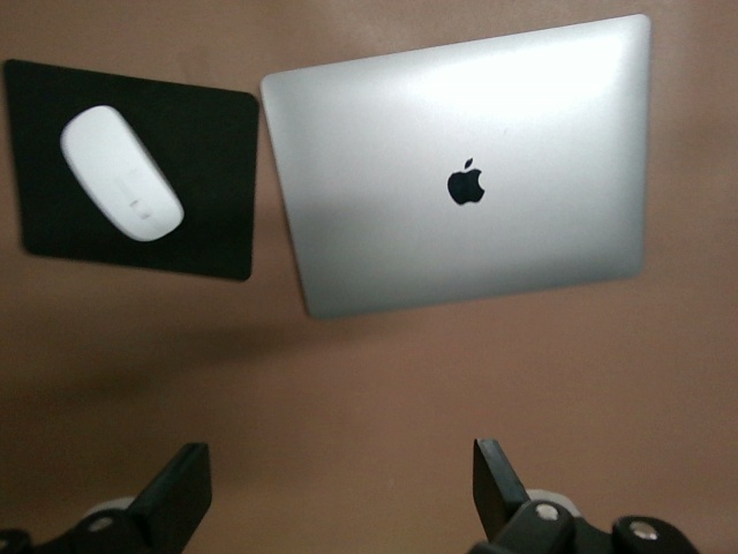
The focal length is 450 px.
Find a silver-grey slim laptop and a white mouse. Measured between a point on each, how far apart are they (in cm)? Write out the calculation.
Silver-grey slim laptop: at (469, 170), depth ≈ 37.0 cm
White mouse: at (108, 161), depth ≈ 35.4 cm
Difference across the image ≈ 29.1 cm
Depth difference = 37.0 − 35.4 = 1.6 cm
Distance = √(difference across the image² + depth difference²) = √(29.1² + 1.6²) = 29.1 cm
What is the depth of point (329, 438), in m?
0.461
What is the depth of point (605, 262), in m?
0.395
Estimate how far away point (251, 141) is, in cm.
37.0
